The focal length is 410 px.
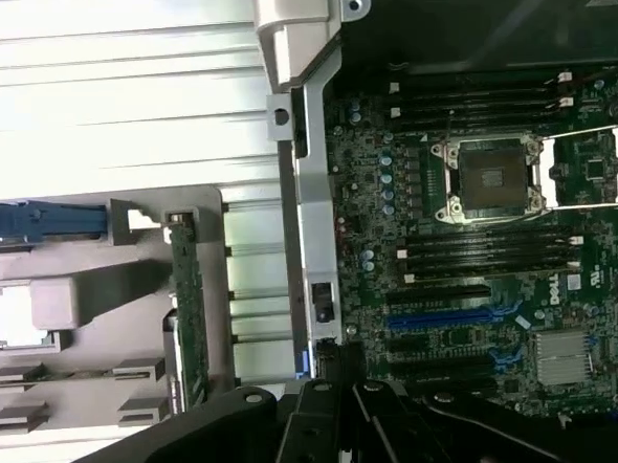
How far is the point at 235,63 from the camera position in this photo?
0.368 metres

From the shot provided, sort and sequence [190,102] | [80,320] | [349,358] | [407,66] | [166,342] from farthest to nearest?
[190,102], [407,66], [166,342], [80,320], [349,358]

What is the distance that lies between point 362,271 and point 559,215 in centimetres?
17.8

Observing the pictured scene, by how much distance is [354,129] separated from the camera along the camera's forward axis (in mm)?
351

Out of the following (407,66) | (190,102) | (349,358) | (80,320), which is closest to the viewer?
(349,358)

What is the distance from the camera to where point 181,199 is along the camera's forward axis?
1.208 feet

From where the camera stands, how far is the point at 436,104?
1.145 feet

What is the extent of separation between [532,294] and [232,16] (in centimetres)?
36.1

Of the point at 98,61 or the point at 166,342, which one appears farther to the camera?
the point at 98,61

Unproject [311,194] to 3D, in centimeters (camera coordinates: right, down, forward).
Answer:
(0.1, -1.9, 20.6)

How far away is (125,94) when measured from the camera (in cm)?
37.1

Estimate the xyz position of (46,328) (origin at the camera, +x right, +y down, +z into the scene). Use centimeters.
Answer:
(-14.5, 5.4, 22.8)

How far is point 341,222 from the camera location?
343mm

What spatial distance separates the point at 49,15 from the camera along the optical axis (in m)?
0.371

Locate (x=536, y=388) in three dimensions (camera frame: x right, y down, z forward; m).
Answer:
(0.201, 0.138, 0.355)

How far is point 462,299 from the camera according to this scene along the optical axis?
0.351m

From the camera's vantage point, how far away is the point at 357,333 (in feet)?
1.167

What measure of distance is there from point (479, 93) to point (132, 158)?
310mm

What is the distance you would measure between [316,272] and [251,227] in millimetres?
178

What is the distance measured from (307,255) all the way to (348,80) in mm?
202

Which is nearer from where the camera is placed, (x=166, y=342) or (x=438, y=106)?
(x=166, y=342)

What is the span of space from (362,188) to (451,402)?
0.264 meters

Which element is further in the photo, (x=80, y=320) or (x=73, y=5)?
(x=73, y=5)
